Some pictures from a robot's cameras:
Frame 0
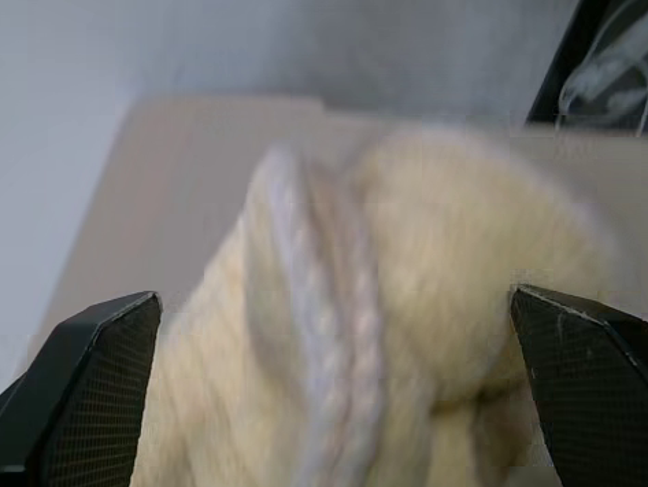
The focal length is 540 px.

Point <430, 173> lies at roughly 11.7 cm from the camera.
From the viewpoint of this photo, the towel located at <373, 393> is 9.1 cm away.
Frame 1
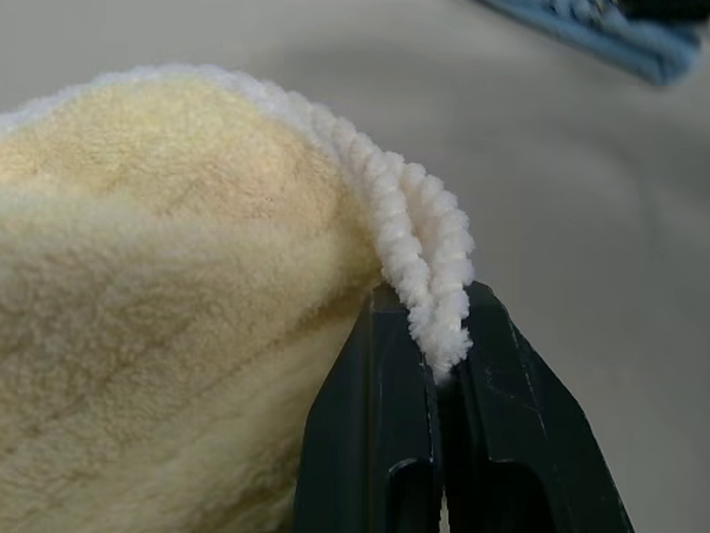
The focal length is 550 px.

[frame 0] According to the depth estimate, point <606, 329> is 7.8 cm from the camera.
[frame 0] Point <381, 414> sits 9.1 cm from the camera.
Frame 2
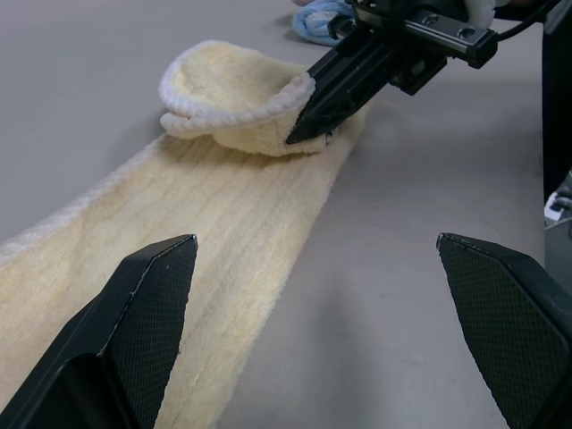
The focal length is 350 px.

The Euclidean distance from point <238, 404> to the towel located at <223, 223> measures 8.3 cm.
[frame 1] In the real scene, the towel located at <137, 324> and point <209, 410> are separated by 1.8 cm, point to point.
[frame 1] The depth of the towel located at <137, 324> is 8.6 cm.
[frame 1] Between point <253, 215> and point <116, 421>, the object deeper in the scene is point <253, 215>.
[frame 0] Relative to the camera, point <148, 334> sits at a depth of 9.2 cm.
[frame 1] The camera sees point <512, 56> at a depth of 30.8 cm.
